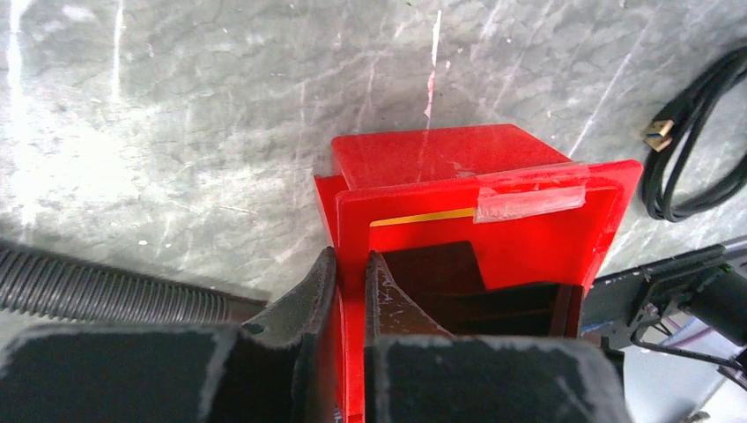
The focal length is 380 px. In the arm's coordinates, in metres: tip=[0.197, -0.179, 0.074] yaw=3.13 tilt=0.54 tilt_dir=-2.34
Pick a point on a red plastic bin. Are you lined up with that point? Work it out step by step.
Red plastic bin: pixel (537, 204)
Going straight down, the gripper lands at: (322, 203)
Gap right in the image ≈ 0.061 m
Gap up in the image ≈ 0.025 m
Image right, in the arm's axes = (cos(yaw), sin(yaw)) = (cos(3.13), sin(3.13)) = (-1.000, 0.012)
Image up, in the arm's axes = (-sin(yaw), cos(yaw)) = (-0.012, -1.000)
Move = gap right × image right + gap up × image up = 0.061 × (-1.000, 0.012) + 0.025 × (-0.012, -1.000) = (-0.061, -0.024) m
Target = tip + move = (0.197, -0.179) + (-0.061, -0.024) = (0.136, -0.203) m
Distance to move = √((-0.061)² + (-0.024)²) = 0.066 m
Lined up (within 0.02 m)? 0.066 ≥ 0.02, so no
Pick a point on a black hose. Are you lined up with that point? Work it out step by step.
Black hose: pixel (66, 288)
Going straight down, the gripper lands at: (322, 203)
Gap right in the image ≈ -0.117 m
Gap up in the image ≈ -0.022 m
Image right, in the arm's axes = (cos(yaw), sin(yaw)) = (cos(3.13), sin(3.13)) = (-1.000, 0.012)
Image up, in the arm's axes = (-sin(yaw), cos(yaw)) = (-0.012, -1.000)
Move = gap right × image right + gap up × image up = -0.117 × (-1.000, 0.012) + (-0.022) × (-0.012, -1.000) = (0.117, 0.021) m
Target = tip + move = (0.197, -0.179) + (0.117, 0.021) = (0.314, -0.158) m
Distance to move = √(0.117² + 0.021²) = 0.119 m
Lined up (within 0.02 m)? 0.119 ≥ 0.02, so no
